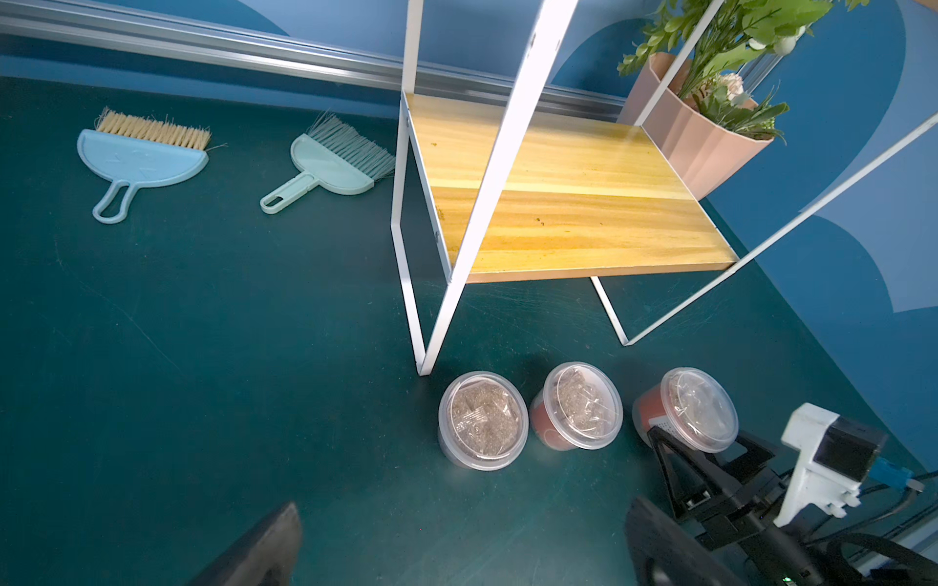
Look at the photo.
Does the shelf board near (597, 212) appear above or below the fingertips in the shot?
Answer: The shelf board near (597, 212) appears above the fingertips in the shot.
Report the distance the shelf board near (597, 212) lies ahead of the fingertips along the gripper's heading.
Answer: About 22.8 cm, forward only.
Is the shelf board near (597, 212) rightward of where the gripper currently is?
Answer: Yep.
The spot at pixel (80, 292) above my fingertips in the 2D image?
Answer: Yep.
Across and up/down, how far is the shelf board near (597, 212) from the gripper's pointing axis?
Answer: It's 11.7 cm to the right and 3.4 cm up in the gripper's frame.
